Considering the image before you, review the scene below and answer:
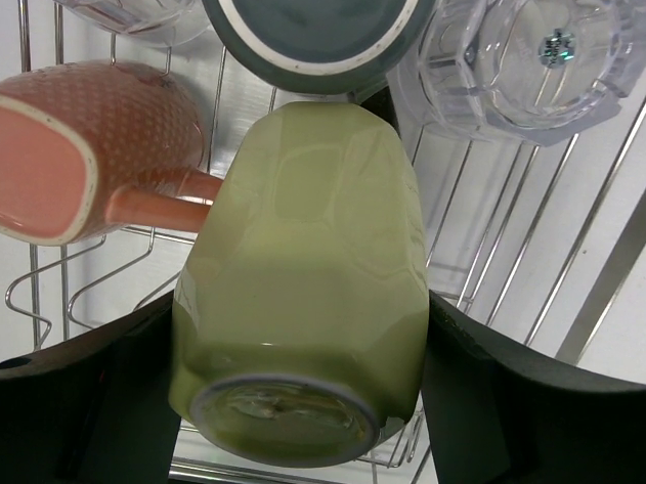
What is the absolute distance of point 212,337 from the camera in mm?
92

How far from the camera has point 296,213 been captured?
0.109 metres

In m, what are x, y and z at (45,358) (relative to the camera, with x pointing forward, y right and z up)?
(0.078, -0.055, -0.023)

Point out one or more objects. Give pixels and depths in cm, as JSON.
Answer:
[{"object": "black mug", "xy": [314, 38], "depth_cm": 13.6}, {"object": "orange mug", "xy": [89, 150], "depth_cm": 13.6}, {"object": "pale yellow-green cup", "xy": [304, 273], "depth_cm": 9.8}]

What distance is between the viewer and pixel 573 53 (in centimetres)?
13.9

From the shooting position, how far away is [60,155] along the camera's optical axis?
0.439ft

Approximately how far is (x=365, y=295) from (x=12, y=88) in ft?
0.439

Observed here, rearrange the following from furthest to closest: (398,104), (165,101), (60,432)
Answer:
1. (398,104)
2. (165,101)
3. (60,432)

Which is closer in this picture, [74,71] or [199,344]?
[199,344]

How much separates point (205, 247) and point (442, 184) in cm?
20.4

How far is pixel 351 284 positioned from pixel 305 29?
0.091 m

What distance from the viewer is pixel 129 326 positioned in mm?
98

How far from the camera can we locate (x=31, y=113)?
5.07 inches

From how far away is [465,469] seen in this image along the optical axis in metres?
0.090

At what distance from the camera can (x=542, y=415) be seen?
0.192 feet

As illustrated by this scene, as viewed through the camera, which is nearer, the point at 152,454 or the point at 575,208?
the point at 152,454

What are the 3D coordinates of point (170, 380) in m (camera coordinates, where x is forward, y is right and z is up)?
(0.103, -0.040, -0.036)

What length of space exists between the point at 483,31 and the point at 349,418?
130 mm
